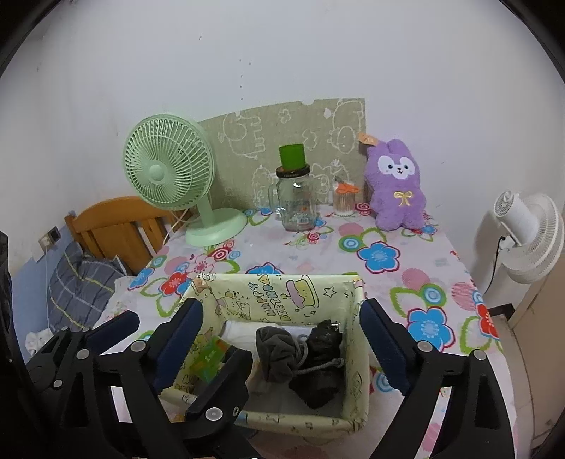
Camera-to-pale yellow cartoon-print fabric box seen at [283, 297] range in cm? Leave out the unit.
=> 24.5
Along the viewing direction, how far away is pixel [207, 145] in cm? Leave out the unit.
=> 35.8
The purple plush rabbit seen at [397, 187] — depth in cm? Leave out the unit.
=> 40.7
Distance between the purple plush rabbit seen at [397, 187] and the pale yellow cartoon-print fabric box seen at [283, 297] please
Give it in cm. Leave out the unit.
=> 34.6
Depth of pixel [167, 104] from the viewer in cm? Leave out the unit.
=> 47.9
If you measured from the camera, would pixel [425, 126] or pixel [165, 116] be closer?
=> pixel [165, 116]
From the camera, how far is pixel [146, 209] in cm? Leave out the unit.
=> 66.8
